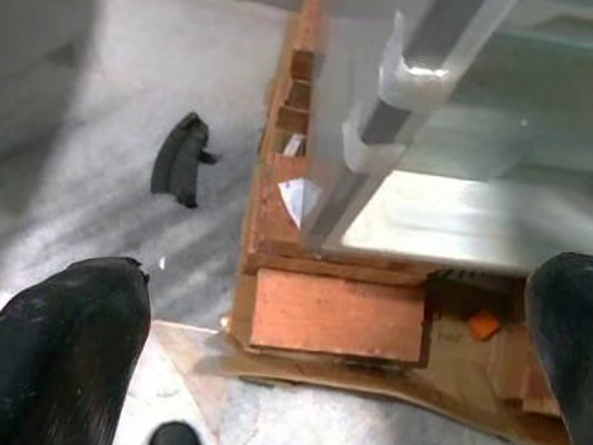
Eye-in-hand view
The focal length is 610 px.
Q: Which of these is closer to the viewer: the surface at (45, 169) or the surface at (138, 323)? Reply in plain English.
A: That would be the surface at (138, 323).
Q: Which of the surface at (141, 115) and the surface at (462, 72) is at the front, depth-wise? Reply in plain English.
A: the surface at (462, 72)
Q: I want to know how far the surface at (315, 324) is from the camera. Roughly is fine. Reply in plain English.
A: Depth: 68 cm.
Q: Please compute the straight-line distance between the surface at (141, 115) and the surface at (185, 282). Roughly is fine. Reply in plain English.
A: Around 23 cm, point to point.
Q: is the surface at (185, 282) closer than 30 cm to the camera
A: No
